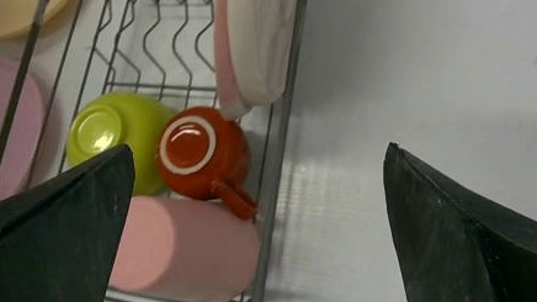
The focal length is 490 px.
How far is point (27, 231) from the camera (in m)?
0.09
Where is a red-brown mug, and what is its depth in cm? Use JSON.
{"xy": [205, 149], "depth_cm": 39.9}
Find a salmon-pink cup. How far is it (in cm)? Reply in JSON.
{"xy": [185, 249], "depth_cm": 31.4}
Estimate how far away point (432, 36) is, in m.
0.47
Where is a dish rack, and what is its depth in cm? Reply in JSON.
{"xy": [136, 33], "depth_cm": 56.1}
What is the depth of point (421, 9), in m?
0.48
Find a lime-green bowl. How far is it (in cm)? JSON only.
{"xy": [120, 118], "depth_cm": 43.3}
